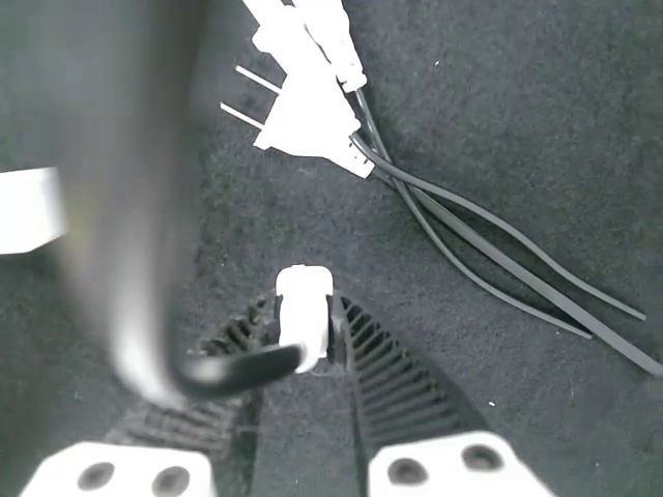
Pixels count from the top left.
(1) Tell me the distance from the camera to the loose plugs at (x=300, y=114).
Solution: About 151mm from the camera.
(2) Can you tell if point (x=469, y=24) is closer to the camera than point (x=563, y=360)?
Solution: Yes
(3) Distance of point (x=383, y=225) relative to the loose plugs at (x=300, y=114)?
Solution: Approximately 48mm.
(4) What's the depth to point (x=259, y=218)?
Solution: 167mm, roughly.
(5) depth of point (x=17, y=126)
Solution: Around 159mm.
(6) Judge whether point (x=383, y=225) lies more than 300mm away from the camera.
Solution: No
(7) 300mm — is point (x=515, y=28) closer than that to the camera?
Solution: Yes
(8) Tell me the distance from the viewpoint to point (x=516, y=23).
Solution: Depth: 149mm.
